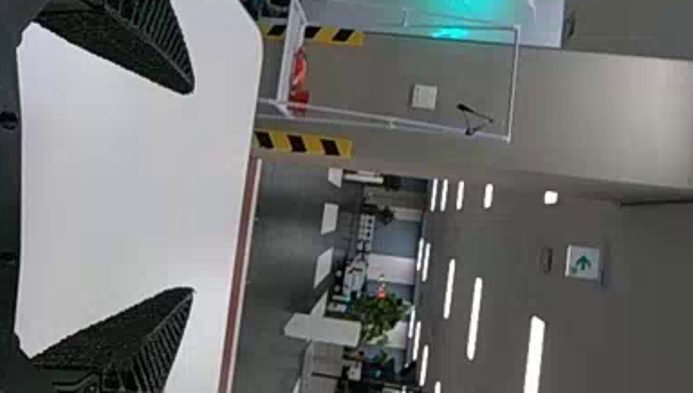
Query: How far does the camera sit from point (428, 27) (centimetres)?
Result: roughly 210.1 centimetres
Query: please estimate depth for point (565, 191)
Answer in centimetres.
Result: roughly 254.7 centimetres
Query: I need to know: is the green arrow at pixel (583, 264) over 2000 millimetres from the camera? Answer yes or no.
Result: yes
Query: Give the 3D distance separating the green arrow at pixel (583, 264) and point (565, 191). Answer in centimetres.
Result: roughly 70.2 centimetres
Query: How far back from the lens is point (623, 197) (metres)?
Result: roughly 2.430 metres
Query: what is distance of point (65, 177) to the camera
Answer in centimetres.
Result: roughly 27.5 centimetres
